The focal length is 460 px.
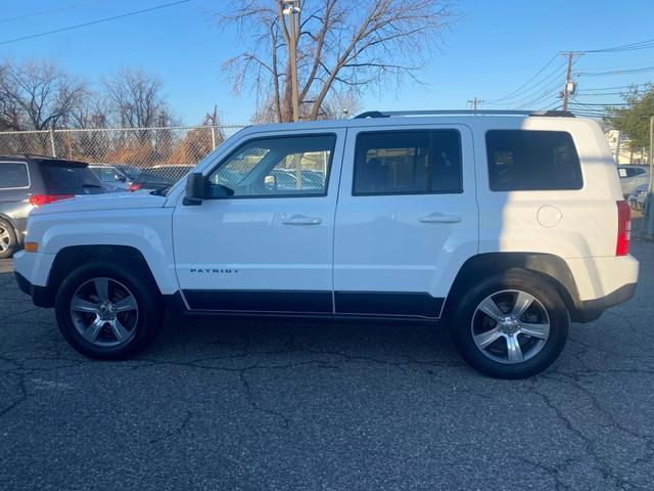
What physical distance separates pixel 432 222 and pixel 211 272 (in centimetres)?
176

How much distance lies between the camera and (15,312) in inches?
201

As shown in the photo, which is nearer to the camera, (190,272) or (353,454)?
(353,454)

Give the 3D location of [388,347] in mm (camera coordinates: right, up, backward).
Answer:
(557, -917, -4133)

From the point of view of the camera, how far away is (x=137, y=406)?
122 inches

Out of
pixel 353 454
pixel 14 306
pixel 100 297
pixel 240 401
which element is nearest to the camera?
pixel 353 454

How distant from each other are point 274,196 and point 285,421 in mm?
1644

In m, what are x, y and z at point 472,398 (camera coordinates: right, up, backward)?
(1.02, -1.07, -3.20)

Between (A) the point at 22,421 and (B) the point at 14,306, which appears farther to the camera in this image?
(B) the point at 14,306

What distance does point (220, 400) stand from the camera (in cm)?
318

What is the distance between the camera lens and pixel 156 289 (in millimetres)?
3793

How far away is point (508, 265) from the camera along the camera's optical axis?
340 cm

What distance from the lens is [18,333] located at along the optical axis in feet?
14.6

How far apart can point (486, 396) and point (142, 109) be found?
201 ft

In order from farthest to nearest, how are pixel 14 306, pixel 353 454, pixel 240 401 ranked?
pixel 14 306
pixel 240 401
pixel 353 454

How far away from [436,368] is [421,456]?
3.91 ft

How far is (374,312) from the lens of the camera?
3559mm

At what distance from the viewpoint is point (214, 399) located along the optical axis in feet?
10.5

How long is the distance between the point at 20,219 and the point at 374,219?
7.00 meters

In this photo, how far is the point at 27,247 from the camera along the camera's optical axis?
3.95 metres

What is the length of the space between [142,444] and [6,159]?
7.24 metres

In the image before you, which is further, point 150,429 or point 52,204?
point 52,204

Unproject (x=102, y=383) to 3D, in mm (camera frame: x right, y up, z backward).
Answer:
(-1685, -1032, -3443)
